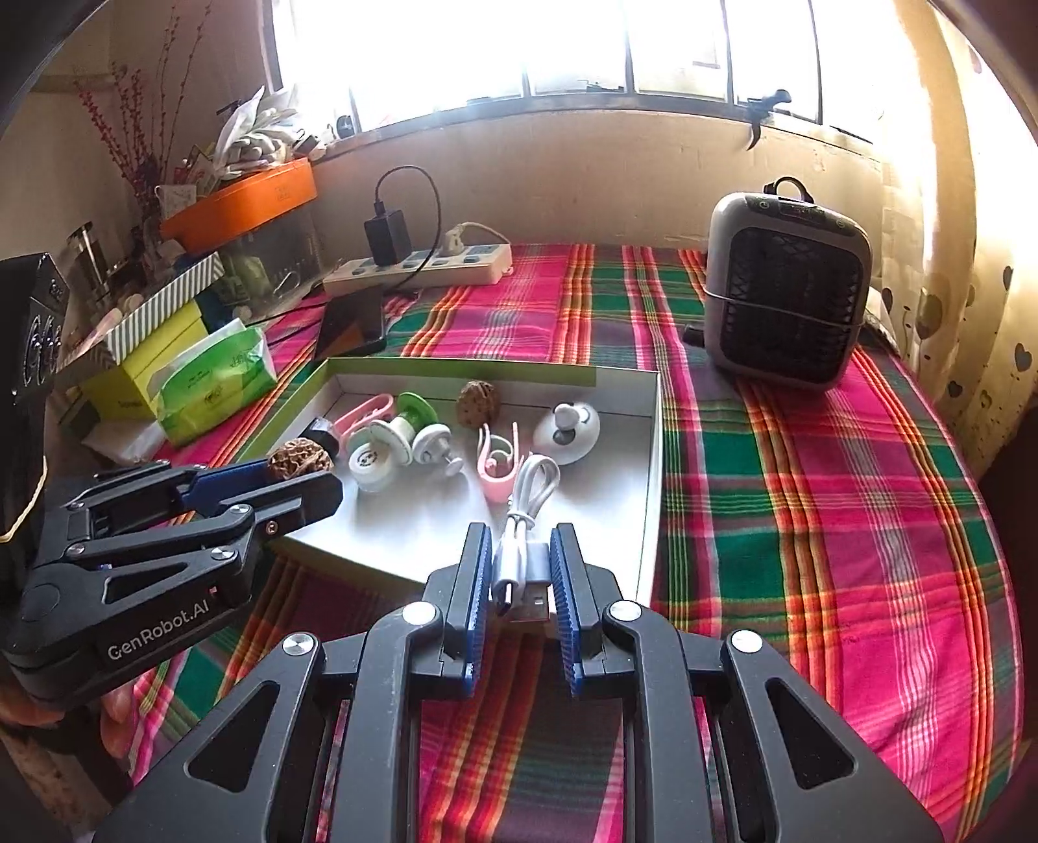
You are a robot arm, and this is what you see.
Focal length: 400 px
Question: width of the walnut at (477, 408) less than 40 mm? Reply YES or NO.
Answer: YES

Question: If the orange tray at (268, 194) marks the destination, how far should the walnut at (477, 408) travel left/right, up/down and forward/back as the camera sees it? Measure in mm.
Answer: 329 mm to the left / 325 mm up / 176 mm forward

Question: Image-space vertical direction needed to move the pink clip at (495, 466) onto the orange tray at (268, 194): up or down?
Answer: Up

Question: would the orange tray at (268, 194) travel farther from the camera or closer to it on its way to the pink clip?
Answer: Closer

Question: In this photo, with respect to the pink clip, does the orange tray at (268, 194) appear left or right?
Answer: Left

